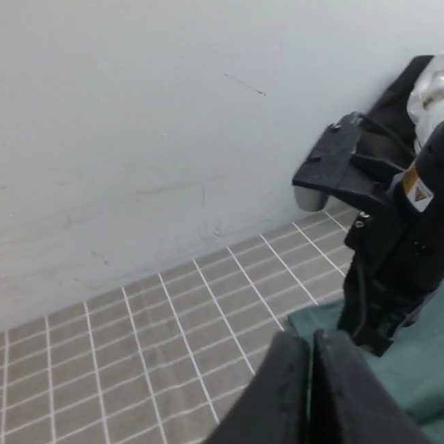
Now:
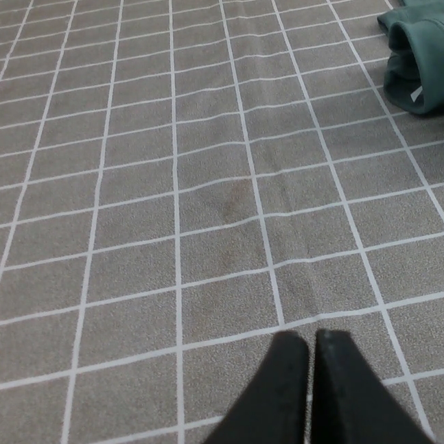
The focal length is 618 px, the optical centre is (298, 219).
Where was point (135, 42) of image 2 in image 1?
[69, 414]
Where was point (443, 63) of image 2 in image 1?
hidden
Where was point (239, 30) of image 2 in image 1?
[161, 383]
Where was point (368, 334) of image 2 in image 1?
out of view
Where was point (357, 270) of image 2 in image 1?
out of view
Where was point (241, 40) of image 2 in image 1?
[164, 396]
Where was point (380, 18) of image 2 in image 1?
hidden
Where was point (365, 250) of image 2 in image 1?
out of view
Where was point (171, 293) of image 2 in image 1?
out of view
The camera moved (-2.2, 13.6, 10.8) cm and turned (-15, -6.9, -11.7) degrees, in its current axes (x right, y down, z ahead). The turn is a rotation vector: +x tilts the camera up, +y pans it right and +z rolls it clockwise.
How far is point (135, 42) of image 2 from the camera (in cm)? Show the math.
In image 1: (69, 414)
Lens distortion: small
Without the rotation = (69, 414) rotated by (15, 6.9, 11.7) degrees = (141, 204)
Shift in y = 204 - 42 = 162 px
Pixels from centre = 204 - 219 = -15 px
Depth = (focal length * move down - pixels from centre * move ahead) / shift = (618 * 13.6 - (-15) * 10.8) / 162 = (8404.8 - (-162)) / 162 = 8566.8 / 162 = 52.9 cm
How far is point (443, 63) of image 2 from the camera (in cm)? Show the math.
In image 1: hidden, so can't triangulate
Depth: about 36.2 cm
